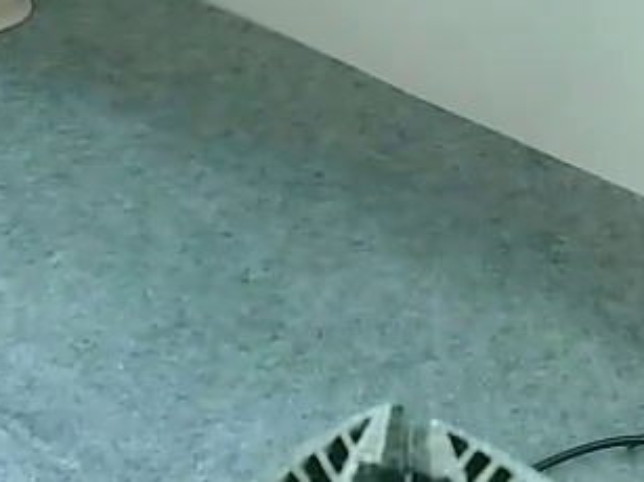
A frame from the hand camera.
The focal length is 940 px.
the grey carpet at column 210, row 275 depth (from camera) ... 0.54 meters.
estimated 3D distance, point column 586, row 49 to the grey carpet at column 210, row 275 ... 0.25 meters.
nearer item, point column 99, row 84 vs point column 238, row 292 ... Point column 238, row 292.
point column 563, row 317 distance to camera ... 0.51 meters.
closer one (point column 196, row 254, point column 431, row 403) ... Point column 431, row 403.
point column 340, row 252 distance to camera ... 0.55 meters.
